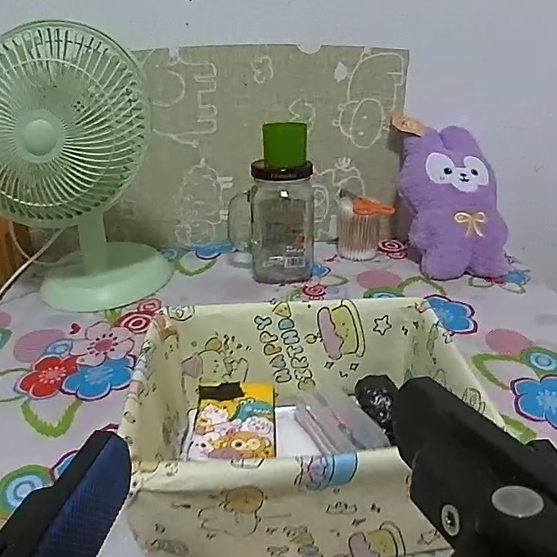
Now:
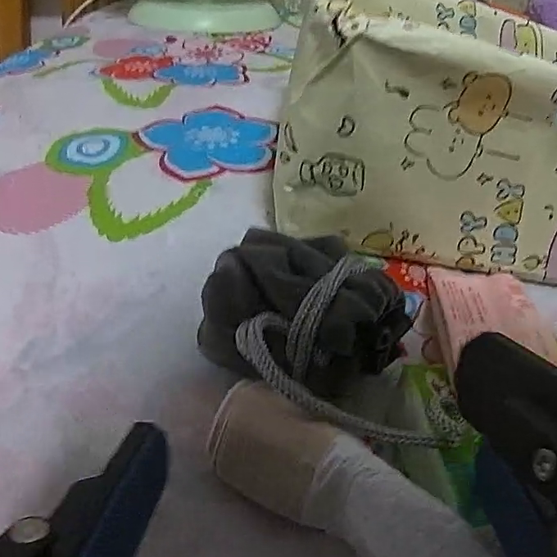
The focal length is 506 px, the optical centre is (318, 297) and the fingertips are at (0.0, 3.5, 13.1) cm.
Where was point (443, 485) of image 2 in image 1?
out of view
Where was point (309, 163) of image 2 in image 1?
[149, 542]
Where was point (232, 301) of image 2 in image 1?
out of view
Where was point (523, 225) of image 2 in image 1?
[318, 543]
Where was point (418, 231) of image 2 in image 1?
out of view
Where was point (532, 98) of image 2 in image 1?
[279, 487]
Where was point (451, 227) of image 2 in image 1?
[264, 555]
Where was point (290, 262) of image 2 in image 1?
out of view
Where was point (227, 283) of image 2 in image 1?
out of view
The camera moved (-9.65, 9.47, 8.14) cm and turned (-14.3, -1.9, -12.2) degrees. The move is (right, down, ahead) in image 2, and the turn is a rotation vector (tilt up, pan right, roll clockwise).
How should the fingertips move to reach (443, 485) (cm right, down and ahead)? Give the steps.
Match in image 1: out of view, so can't triangulate
Depth by eye ≈ 11.3 cm
Right of the camera ≈ 3.0 cm
Down from the camera ≈ 4.5 cm
Offset = (right, down, depth) - fingertips = (3.0, 4.5, 11.3) - (0.0, 3.5, 13.1) = (3.0, 1.0, -1.8) cm
Between the fingers? maybe
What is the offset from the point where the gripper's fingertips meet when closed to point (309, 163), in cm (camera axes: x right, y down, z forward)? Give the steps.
Match in image 1: (149, 542)
Lens distortion: too large to triangulate
Depth by eye ≈ 17.7 cm
Right of the camera = (x - centre x) × depth / focal length = (309 - 318) × 17.7 / 506 = -0.3 cm
Down from the camera = (y - centre y) × depth / focal length = (163 - 297) × 17.7 / 506 = -4.7 cm
Offset = (right, down, depth) - fingertips = (-0.3, -4.7, 17.7) - (0.0, 3.5, 13.1) = (-0.3, -8.2, 4.6) cm
Between the fingers? no
